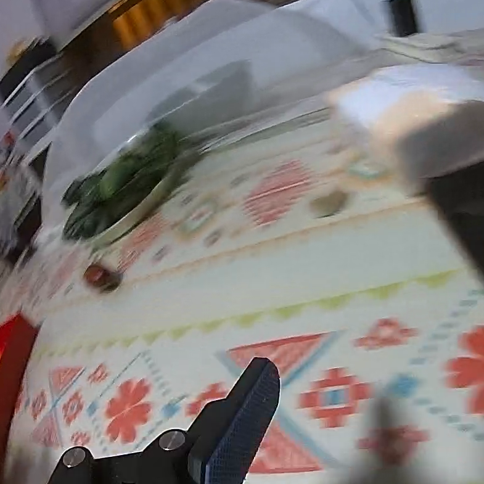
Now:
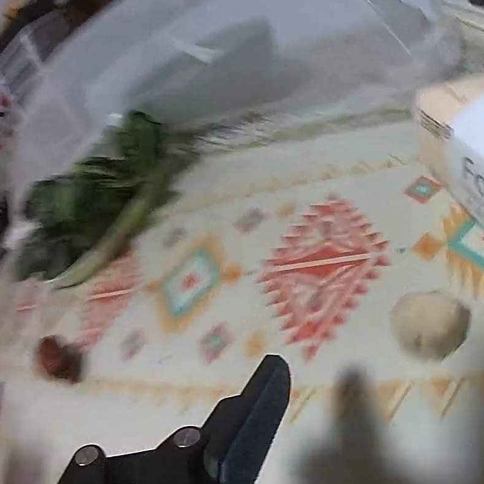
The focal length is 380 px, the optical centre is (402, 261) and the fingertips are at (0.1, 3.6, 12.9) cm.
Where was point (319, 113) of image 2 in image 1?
[283, 118]
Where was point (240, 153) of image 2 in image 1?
[232, 149]
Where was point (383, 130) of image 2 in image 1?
[320, 124]
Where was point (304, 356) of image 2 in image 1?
[264, 229]
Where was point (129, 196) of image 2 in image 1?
[156, 179]
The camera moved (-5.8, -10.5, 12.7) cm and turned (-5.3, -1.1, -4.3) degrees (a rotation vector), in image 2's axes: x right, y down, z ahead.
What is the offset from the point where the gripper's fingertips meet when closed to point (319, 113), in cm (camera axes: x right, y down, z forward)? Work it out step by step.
Same point in image 1: (283, 118)
Lens distortion: too large to triangulate
Depth: about 27.4 cm
Right of the camera: about -6.4 cm
Down from the camera: about -11.5 cm
From the fingertips = (right, down, depth) - fingertips = (-6.4, -11.5, 27.4) - (0.1, 3.6, 12.9) = (-6.5, -15.1, 14.5) cm
Would closing now pinch that exact spot? no
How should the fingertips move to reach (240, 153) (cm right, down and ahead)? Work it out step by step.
Same point in image 1: (232, 149)
Lens distortion: too large to triangulate
Depth: about 30.0 cm
Right of the camera: about -14.1 cm
Down from the camera: about -9.5 cm
From the fingertips = (right, down, depth) - fingertips = (-14.1, -9.5, 30.0) - (0.1, 3.6, 12.9) = (-14.2, -13.1, 17.1) cm
Would closing now pinch that exact spot? no
